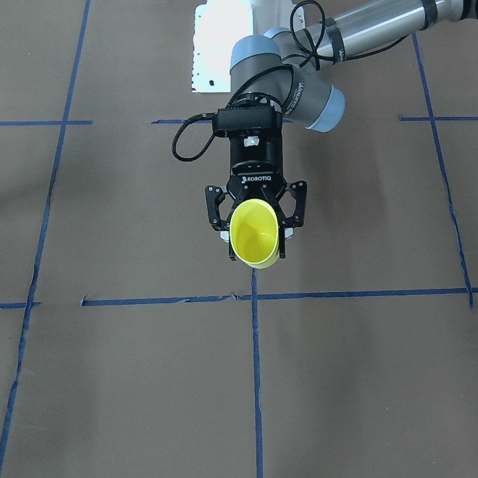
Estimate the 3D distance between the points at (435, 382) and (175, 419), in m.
0.439
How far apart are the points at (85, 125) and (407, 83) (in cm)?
72.4
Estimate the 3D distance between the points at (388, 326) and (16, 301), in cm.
66.4
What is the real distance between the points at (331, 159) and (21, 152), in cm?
63.7
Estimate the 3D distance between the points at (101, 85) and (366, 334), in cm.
77.9
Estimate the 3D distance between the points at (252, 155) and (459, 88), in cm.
67.9
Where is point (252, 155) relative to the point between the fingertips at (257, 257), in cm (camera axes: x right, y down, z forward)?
-0.7, -13.7, 0.2
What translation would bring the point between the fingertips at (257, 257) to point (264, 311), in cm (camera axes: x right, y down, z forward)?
-0.1, 10.4, 20.9
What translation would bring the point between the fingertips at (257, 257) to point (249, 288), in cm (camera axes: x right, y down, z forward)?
-3.0, 6.5, 22.9
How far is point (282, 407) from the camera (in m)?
0.759
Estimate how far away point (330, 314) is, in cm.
82.5
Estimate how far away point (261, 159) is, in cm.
61.5
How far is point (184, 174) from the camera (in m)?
0.933
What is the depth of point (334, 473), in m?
0.724
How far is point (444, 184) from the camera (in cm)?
95.8
